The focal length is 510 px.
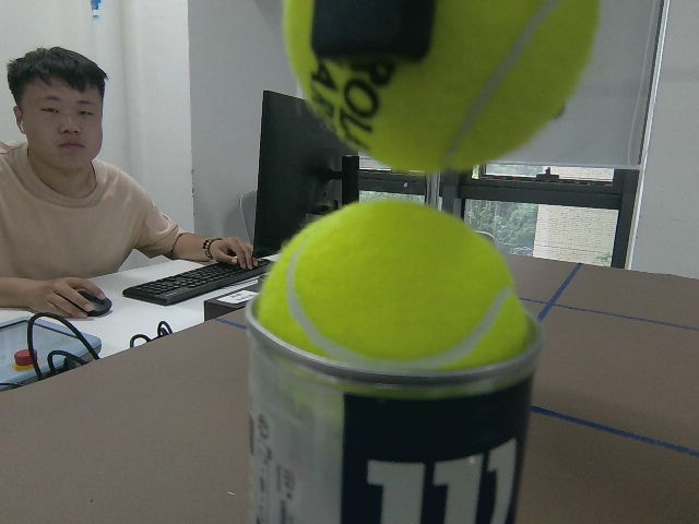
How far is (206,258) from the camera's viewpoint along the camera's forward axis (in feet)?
4.81

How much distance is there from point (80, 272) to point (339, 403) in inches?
53.24

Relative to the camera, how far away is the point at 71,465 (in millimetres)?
400

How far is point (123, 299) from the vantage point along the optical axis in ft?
3.72

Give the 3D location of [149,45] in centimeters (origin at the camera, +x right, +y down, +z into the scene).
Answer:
(-87.3, -95.4, 220.3)

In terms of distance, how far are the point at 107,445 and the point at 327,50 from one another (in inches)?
16.07

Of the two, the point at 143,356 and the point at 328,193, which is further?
the point at 328,193

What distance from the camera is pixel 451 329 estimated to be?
0.10 m

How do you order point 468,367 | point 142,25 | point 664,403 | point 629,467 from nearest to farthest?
point 468,367 → point 629,467 → point 664,403 → point 142,25

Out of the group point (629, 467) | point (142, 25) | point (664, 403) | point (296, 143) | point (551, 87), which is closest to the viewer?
point (551, 87)

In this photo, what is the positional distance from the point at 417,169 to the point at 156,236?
55.90 inches

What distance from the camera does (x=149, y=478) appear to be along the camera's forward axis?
388 mm

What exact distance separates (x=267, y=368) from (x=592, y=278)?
108.0 cm

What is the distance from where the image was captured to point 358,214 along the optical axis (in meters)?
0.12

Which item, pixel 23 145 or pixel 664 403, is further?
pixel 23 145

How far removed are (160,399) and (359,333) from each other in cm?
46.5

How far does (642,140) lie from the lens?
80.64 inches

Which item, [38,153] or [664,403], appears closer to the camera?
[664,403]

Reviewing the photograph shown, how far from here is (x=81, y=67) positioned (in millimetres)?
1071

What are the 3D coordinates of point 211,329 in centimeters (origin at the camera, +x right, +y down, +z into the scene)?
(-19.2, 9.0, 70.3)

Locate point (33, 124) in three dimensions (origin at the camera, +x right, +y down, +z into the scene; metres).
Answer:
(-0.675, -0.298, 1.079)

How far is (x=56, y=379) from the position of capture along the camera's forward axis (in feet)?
1.77

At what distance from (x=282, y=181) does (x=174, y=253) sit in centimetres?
63.2
